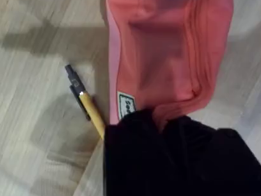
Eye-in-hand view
Q1. Under 10 cm from the camera, the yellow pen at x=88, y=108? Answer yes or no.
A1. no

Q2. Compute the depth of point x=252, y=8 in camera coordinates. I need it in cm.
A2. 27.8 cm

Q3. Depth ordering question: point x=240, y=30 in front of point x=57, y=38 relative to the camera? Answer yes or no.
A3. no

Q4. Say whether point x=0, y=7 is located less than 12 cm from the camera that shot this. Answer yes or no.
A4. no

